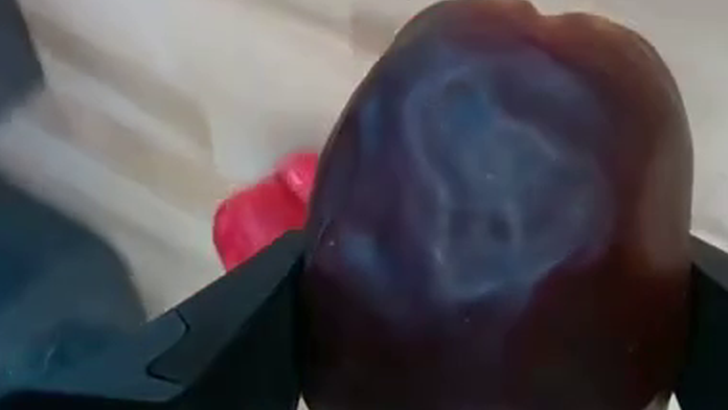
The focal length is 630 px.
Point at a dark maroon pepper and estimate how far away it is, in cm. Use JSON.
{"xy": [499, 269], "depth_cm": 7.4}
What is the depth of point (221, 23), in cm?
21.0
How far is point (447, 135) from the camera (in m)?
0.077
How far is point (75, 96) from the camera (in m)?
0.307
